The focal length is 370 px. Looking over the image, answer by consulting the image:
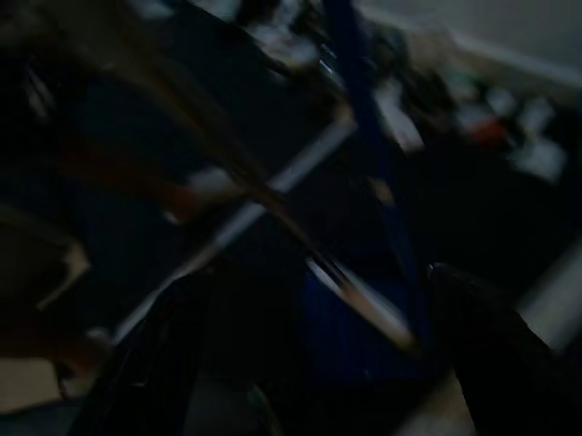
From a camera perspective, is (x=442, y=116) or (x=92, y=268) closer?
(x=442, y=116)

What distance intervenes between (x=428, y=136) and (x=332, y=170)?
21.2 cm

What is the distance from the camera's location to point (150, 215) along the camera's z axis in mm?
974

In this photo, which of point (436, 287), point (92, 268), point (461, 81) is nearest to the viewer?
point (436, 287)

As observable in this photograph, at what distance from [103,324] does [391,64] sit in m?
0.903

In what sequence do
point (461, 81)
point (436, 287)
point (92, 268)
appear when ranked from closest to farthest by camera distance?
point (436, 287) → point (461, 81) → point (92, 268)

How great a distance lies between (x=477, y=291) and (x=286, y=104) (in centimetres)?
92.3

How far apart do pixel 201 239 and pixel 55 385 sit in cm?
45.1

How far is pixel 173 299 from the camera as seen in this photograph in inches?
3.37

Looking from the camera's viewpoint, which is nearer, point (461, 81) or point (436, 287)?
point (436, 287)

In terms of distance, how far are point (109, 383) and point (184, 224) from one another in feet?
2.880

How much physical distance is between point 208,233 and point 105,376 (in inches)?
32.27

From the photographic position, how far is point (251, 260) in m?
0.806

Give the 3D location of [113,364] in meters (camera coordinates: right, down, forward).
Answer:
(-0.033, 0.028, 0.068)

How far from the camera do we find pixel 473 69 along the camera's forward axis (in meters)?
0.747

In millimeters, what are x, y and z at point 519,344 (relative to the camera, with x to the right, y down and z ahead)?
(46, 26, 73)

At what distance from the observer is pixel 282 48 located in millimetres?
1019

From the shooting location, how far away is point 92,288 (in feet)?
3.064

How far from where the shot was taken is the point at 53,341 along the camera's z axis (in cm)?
87.0

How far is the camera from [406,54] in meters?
0.816

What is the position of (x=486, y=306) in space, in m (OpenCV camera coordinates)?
(0.045, 0.021, 0.083)

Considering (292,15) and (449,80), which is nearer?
(449,80)

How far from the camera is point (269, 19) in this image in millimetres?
1121
